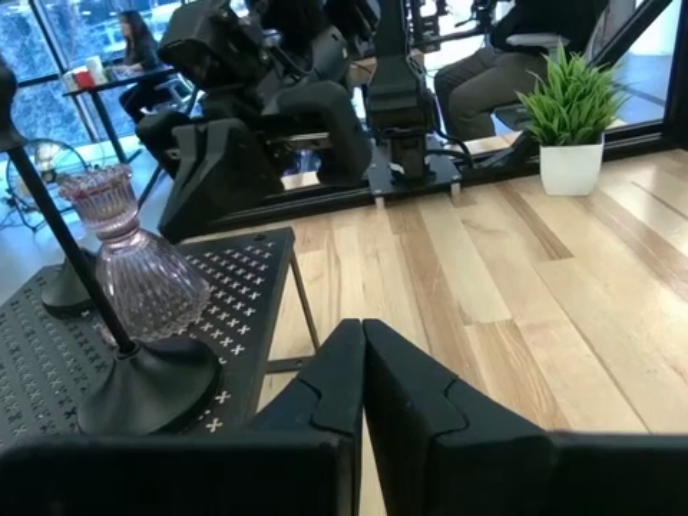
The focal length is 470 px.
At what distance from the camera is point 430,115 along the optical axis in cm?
65.0

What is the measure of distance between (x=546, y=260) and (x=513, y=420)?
49.3cm

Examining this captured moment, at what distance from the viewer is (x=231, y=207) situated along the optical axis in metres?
0.30

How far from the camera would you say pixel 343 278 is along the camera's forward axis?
22.08 inches

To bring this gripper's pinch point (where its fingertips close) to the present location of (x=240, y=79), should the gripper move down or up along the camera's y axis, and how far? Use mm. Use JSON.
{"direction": "up", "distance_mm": 135}

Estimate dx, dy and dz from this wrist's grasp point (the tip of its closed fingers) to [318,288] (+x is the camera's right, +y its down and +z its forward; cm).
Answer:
(-3.5, 1.6, 44.2)

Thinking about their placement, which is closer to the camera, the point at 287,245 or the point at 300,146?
the point at 300,146

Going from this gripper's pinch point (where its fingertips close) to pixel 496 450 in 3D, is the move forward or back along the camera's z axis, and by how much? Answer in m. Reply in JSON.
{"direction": "back", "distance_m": 0.068}

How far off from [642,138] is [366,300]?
49.8cm

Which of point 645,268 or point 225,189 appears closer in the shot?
point 225,189

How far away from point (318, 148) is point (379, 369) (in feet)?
0.68

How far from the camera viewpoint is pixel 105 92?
3.77 meters

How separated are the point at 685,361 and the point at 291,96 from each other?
1.157 ft

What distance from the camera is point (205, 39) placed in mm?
272

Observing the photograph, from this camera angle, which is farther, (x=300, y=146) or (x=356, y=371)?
(x=300, y=146)

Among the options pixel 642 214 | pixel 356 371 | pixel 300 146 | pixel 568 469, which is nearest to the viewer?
pixel 568 469

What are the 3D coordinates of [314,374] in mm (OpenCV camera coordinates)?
(-5, 19, 75)

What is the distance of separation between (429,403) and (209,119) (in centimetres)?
28.0

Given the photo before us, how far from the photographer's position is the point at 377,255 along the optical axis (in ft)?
1.94

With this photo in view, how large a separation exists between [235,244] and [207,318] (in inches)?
3.69

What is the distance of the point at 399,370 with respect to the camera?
7.8cm

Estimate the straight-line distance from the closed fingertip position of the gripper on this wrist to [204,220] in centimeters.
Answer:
21.5

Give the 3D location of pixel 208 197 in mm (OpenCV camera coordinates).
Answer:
(-87, -39, 293)

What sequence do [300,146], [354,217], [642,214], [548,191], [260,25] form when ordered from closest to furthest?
[300,146], [260,25], [642,214], [548,191], [354,217]

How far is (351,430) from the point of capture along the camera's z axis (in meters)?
0.06

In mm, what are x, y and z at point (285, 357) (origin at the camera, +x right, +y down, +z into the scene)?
(-58, 99, 457)

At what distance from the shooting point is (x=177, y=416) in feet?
0.68
